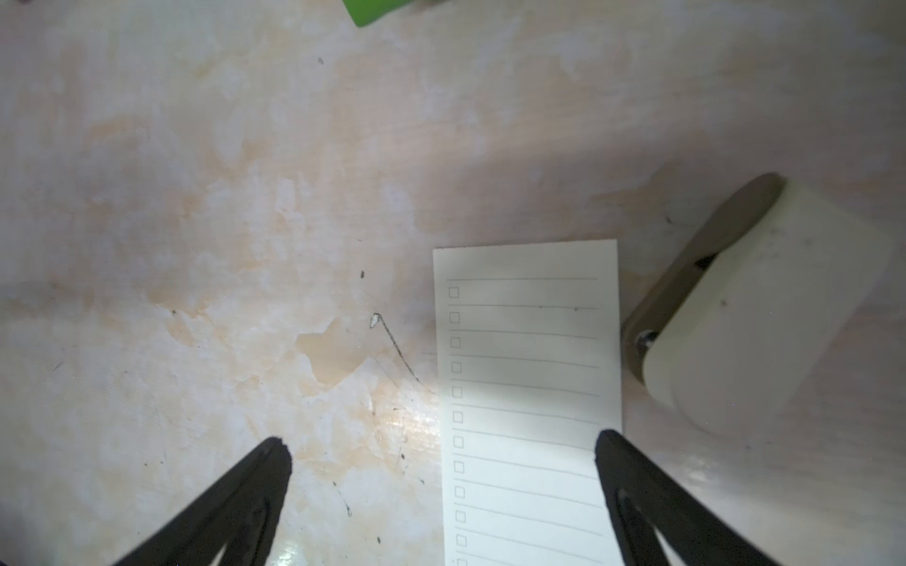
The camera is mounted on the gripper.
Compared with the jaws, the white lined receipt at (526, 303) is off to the right.
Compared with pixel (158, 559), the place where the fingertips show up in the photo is higher.
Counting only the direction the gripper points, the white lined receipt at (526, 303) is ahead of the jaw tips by 2 inches.
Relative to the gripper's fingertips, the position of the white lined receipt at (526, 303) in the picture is higher.
